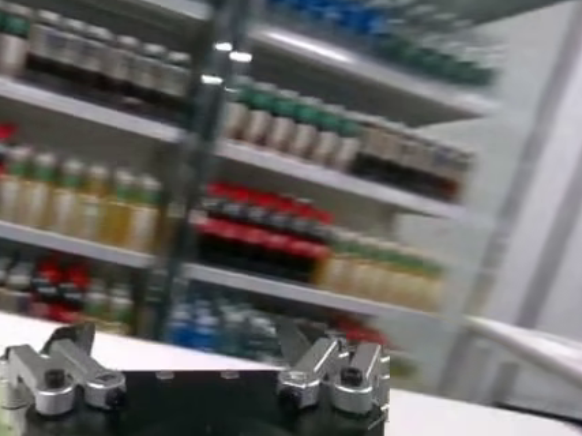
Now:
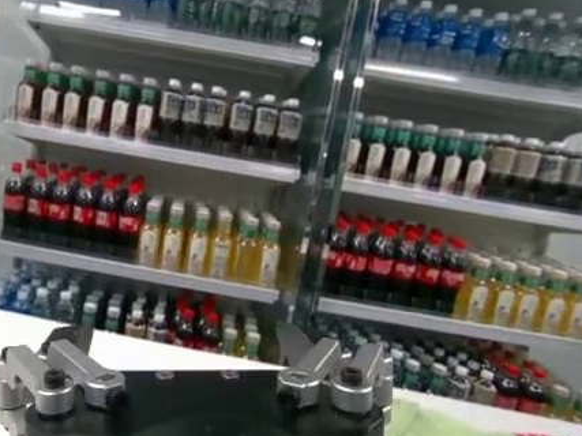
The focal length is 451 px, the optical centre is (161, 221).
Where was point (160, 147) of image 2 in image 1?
[28, 88]
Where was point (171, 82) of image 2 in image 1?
[44, 13]
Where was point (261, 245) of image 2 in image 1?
[136, 207]
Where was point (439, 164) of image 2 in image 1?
[316, 138]
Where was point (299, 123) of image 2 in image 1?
[184, 80]
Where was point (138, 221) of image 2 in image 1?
out of view
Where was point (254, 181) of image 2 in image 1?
[133, 138]
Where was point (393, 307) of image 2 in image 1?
[261, 276]
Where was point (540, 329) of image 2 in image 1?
[385, 300]
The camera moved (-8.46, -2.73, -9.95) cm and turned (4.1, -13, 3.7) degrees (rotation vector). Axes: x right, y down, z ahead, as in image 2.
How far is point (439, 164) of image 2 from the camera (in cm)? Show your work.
Same point in image 1: (316, 138)
Lens distortion: small
With the camera's turn undone = (316, 138) rotated by (-4.1, 13, -3.7) degrees = (434, 149)
Shift in y = 149 - 164 = -15 px
Pixels from centre = 149 - 221 = -72 px
Depth = (focal length · move down - pixels from centre · move ahead) / shift = (451 · (-2.73) - (-72) · (-9.95)) / (-15) = (-1231.23 - 716.4) / (-15) = -1947.63 / (-15) = 129.8 cm
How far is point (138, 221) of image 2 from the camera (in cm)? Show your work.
Same point in image 1: out of view, so can't triangulate
Depth by eye ≈ 135.1 cm
